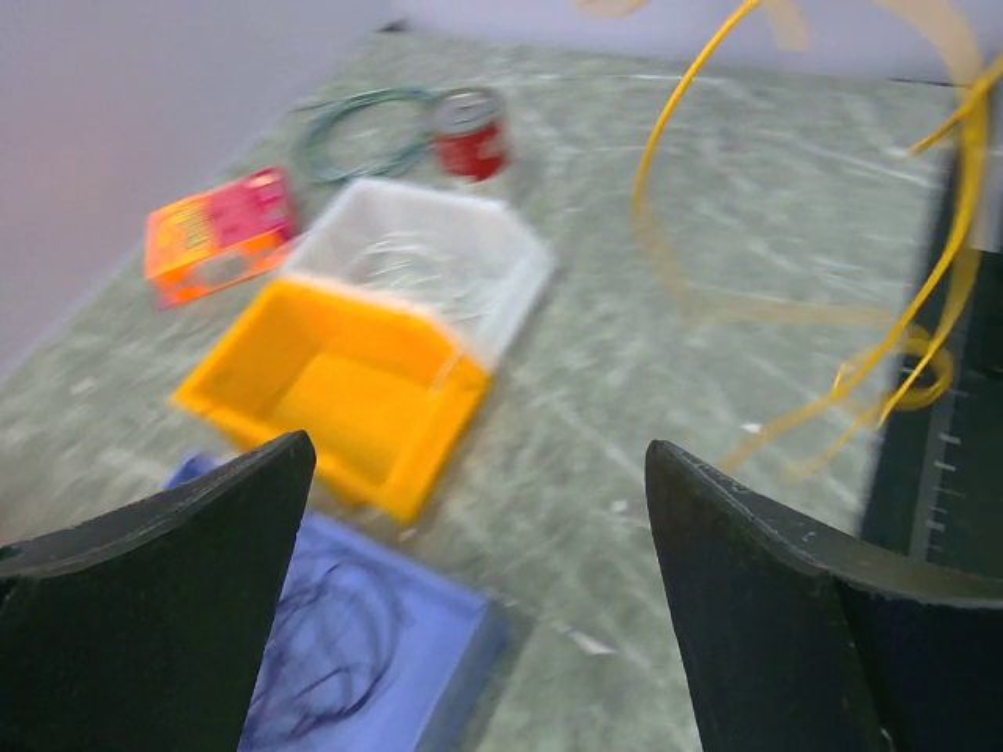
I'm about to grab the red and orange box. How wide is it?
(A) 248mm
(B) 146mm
(B)
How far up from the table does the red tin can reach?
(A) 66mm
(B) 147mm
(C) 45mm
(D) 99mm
(D)
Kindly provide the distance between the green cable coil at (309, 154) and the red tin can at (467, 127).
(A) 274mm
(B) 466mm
(A)
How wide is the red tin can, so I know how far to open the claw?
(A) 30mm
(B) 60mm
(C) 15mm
(B)
